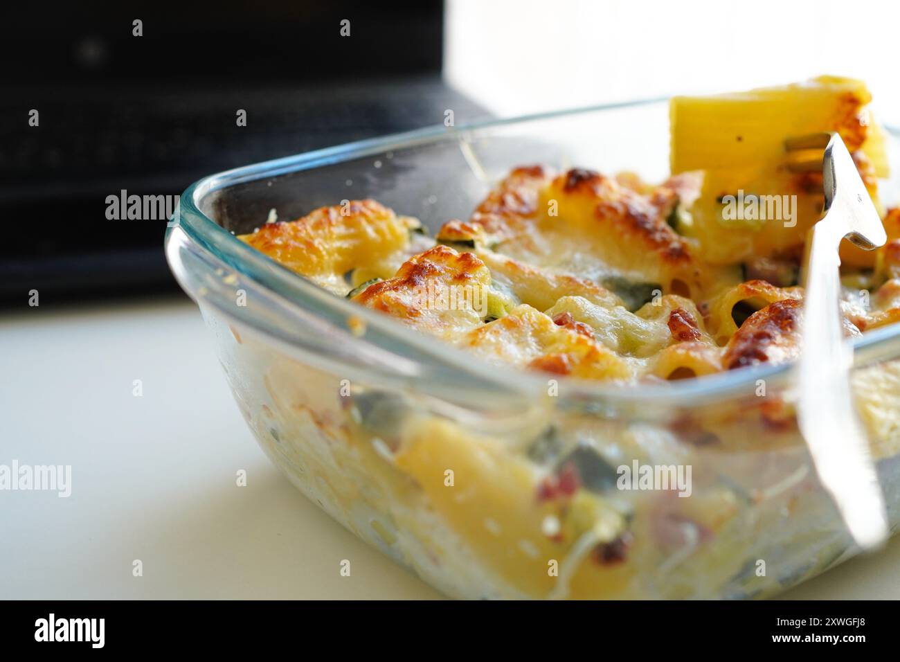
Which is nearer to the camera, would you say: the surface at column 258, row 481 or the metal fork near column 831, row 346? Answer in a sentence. The nearer one is the metal fork near column 831, row 346.
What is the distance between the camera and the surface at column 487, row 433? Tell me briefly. Somewhere near 37.7 cm.
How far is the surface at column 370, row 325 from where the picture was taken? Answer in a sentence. Its depth is about 38.2 cm.
